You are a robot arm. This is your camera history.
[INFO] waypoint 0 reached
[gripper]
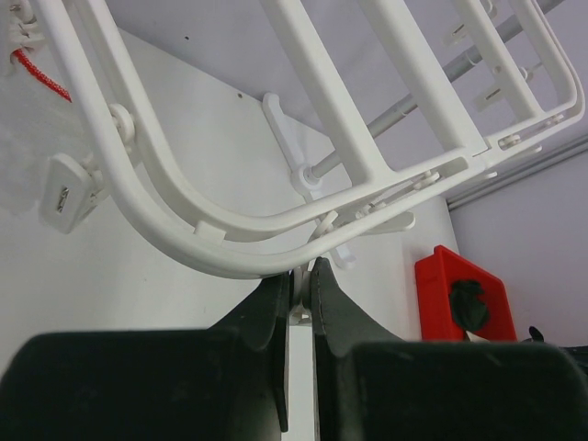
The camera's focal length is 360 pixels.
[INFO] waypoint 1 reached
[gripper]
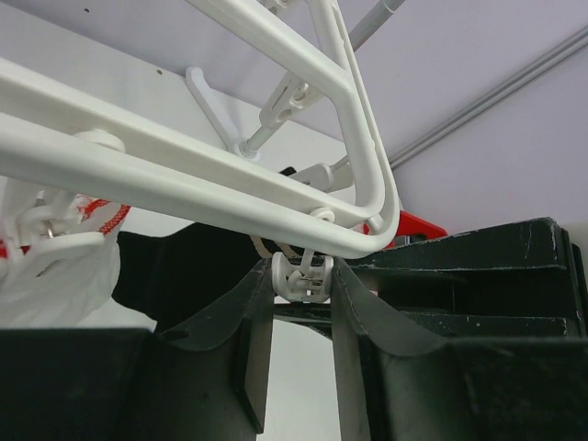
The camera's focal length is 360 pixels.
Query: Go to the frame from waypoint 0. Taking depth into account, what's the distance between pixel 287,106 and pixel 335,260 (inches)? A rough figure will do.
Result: 13 in.
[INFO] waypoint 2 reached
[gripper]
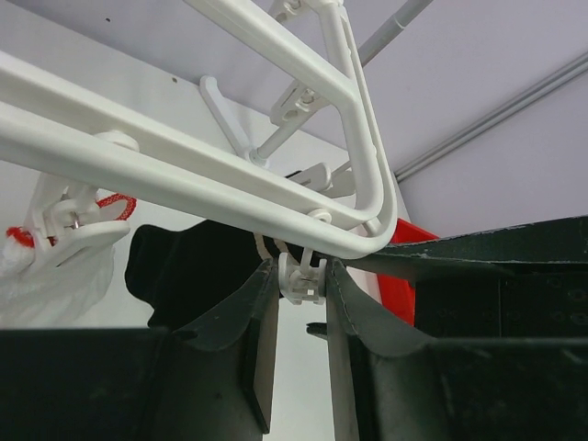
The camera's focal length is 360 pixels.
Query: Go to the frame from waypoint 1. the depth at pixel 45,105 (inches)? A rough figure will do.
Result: 3 in.
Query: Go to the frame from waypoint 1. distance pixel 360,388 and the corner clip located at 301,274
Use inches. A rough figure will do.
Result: 3 in.
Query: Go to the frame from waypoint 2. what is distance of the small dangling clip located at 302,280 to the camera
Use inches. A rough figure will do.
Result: 6 in.
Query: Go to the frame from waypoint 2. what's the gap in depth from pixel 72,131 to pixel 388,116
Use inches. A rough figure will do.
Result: 32 in.
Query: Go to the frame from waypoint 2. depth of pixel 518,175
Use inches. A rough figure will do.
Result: 35 in.
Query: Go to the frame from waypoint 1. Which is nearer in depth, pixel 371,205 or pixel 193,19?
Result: Pixel 371,205.
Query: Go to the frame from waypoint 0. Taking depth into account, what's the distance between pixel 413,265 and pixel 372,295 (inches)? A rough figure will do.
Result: 7 in.
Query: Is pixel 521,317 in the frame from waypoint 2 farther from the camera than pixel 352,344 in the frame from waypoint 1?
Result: Yes.
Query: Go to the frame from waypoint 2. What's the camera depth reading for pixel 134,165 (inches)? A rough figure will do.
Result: 3 in.
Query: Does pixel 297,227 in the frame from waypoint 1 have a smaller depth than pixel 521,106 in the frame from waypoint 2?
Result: Yes.
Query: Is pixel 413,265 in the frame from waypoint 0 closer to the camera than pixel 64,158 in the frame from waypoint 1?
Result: No.
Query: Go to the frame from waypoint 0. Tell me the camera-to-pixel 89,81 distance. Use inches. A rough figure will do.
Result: 4 in.
